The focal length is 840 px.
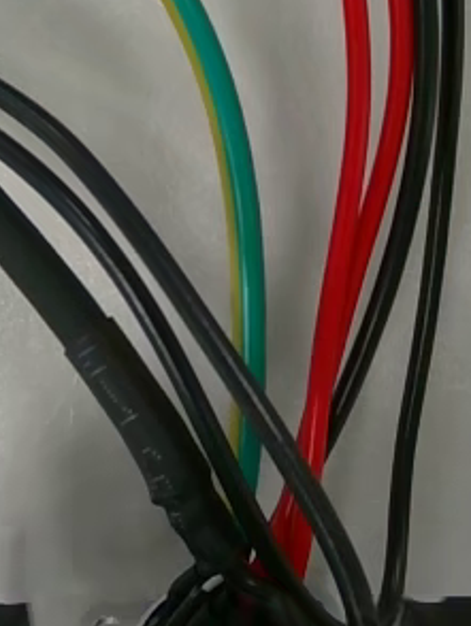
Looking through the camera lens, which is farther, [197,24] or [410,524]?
[410,524]

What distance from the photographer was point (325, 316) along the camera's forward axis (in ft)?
0.301

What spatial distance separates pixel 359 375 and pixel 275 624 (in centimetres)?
2.8

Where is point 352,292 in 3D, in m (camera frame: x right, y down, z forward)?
(0.013, -0.002, 0.092)

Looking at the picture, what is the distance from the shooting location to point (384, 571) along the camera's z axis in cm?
10.6

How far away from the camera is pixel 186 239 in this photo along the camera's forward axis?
0.319ft

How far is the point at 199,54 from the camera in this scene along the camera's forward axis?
0.272 feet

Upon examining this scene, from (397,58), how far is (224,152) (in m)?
0.022

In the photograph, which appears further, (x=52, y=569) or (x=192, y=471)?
(x=52, y=569)

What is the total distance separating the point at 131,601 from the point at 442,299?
0.177 feet

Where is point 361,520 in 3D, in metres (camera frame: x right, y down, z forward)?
(0.016, 0.026, 0.107)

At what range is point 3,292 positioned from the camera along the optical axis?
0.323ft

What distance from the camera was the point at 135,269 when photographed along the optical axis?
9.4 centimetres

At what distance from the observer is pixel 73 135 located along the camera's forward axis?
0.291ft

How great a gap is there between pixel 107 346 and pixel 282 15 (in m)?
0.041

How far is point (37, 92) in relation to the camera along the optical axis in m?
0.092

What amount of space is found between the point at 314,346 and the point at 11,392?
37 millimetres

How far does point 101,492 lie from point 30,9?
0.190 feet

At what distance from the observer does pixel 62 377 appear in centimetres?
10.1

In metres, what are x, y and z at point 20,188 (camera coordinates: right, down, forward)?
(-0.025, -0.014, 0.095)
